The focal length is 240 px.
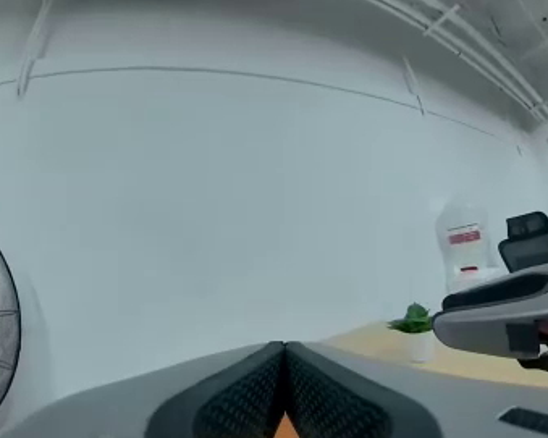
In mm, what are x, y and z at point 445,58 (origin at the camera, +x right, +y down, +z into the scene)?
(2089, -1980, 2318)

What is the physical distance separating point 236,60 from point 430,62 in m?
2.227

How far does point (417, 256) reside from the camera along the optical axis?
4.184 ft

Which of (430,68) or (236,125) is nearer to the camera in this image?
(236,125)

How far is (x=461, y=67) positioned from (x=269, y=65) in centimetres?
307.4

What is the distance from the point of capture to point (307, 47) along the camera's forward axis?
1408 millimetres

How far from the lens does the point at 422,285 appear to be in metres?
1.236

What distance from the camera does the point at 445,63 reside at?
225.3 centimetres

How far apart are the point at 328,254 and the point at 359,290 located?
0.233 meters

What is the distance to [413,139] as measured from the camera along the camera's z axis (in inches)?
60.33

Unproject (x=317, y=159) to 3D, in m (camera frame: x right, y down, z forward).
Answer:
(0.216, -0.298, 1.185)

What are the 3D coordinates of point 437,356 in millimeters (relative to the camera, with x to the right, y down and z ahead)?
(488, 411, 590)

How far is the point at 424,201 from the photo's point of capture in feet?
4.626

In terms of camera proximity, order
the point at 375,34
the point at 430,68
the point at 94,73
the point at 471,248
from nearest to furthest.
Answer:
1. the point at 94,73
2. the point at 471,248
3. the point at 375,34
4. the point at 430,68

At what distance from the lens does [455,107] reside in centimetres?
197.5

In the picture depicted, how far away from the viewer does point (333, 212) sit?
1.137 meters

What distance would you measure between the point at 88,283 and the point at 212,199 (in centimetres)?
55.7

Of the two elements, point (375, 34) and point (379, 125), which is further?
point (375, 34)

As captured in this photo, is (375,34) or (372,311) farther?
(375,34)

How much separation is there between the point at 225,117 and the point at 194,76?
0.278m

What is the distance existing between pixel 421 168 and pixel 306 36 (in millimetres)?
1193

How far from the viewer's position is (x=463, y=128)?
1922 millimetres

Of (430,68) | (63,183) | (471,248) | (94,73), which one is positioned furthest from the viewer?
(430,68)
